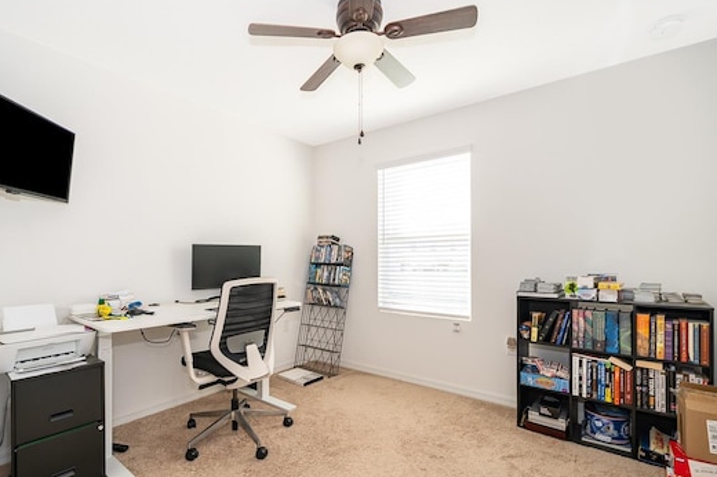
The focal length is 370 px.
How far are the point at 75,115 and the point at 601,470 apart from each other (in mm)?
4035

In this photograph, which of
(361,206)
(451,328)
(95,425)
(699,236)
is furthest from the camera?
(361,206)

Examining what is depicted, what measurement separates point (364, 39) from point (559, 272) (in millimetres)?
2274

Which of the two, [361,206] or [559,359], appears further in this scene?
[361,206]

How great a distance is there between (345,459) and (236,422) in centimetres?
90

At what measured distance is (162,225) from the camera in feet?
9.43

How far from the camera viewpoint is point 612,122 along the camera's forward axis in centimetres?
281

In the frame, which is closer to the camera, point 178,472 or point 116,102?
point 178,472

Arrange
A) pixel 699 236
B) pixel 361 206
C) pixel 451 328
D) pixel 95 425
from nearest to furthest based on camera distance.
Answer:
1. pixel 95 425
2. pixel 699 236
3. pixel 451 328
4. pixel 361 206

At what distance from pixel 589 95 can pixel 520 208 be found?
3.01 ft

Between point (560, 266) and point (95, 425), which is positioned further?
point (560, 266)

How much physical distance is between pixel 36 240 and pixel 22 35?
4.18 feet

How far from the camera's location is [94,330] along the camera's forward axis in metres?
1.97

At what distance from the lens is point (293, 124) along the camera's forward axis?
3.76 m

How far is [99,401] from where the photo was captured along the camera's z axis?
1861 mm

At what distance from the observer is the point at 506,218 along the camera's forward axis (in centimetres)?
320

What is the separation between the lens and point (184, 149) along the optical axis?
120 inches

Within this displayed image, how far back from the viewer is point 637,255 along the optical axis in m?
2.68

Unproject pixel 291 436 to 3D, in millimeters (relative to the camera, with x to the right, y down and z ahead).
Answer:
(-473, 1377, 2454)

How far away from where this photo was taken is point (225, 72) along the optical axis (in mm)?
2677

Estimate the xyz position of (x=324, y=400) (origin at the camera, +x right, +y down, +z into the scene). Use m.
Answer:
(-0.30, 1.41, 3.10)

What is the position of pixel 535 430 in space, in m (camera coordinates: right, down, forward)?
(1.24, 1.37, 2.66)

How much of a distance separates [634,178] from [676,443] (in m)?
1.66
